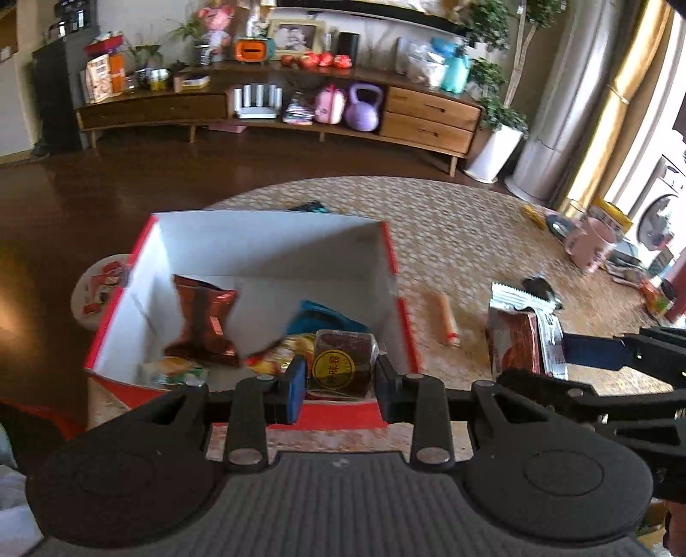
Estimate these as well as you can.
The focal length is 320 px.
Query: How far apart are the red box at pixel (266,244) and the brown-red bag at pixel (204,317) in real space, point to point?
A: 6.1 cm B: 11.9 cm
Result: B
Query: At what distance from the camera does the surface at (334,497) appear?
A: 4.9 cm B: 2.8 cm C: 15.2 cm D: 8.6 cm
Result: A
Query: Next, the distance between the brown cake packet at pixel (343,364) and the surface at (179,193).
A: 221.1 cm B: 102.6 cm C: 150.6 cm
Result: C
